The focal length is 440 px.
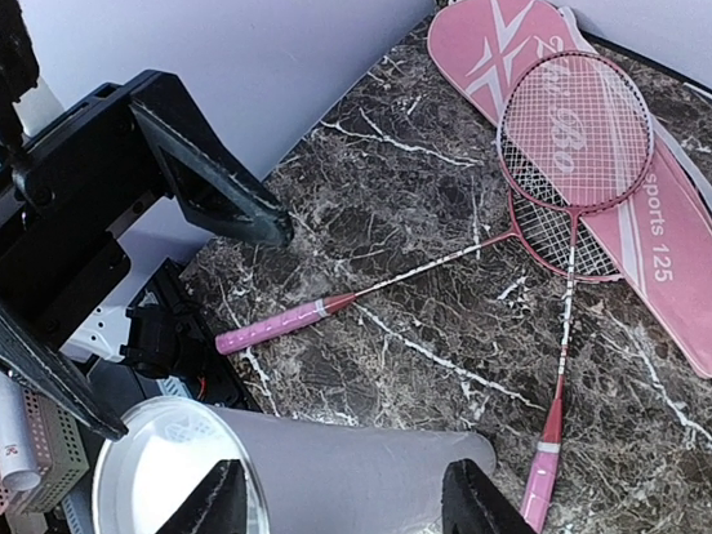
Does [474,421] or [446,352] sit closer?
[474,421]

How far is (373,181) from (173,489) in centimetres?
53.4

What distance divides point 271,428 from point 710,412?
0.45 meters

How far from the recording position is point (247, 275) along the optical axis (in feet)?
2.09

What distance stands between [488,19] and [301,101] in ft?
1.12

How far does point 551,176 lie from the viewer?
1.561 feet

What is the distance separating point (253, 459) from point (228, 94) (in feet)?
2.08

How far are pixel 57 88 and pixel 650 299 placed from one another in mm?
730

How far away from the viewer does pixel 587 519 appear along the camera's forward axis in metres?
0.34

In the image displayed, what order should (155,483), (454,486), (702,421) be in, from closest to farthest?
(454,486), (155,483), (702,421)

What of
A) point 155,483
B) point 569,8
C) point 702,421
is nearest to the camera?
point 155,483

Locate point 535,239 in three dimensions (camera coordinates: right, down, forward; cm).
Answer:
(20.2, -3.0, 46.9)

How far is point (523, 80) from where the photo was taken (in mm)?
534

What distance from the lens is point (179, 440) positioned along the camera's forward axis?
110 mm

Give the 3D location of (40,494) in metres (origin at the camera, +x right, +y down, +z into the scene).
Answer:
(-0.557, 0.410, 0.575)

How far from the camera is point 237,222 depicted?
0.15 meters

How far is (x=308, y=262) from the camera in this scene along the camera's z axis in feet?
1.96

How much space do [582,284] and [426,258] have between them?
187 mm

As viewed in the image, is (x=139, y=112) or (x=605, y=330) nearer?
(x=139, y=112)

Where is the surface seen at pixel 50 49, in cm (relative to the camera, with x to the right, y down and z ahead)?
(-37.8, -26.9, 41.2)

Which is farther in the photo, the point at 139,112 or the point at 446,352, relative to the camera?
the point at 446,352

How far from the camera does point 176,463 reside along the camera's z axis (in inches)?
4.35

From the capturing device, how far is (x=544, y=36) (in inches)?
21.80
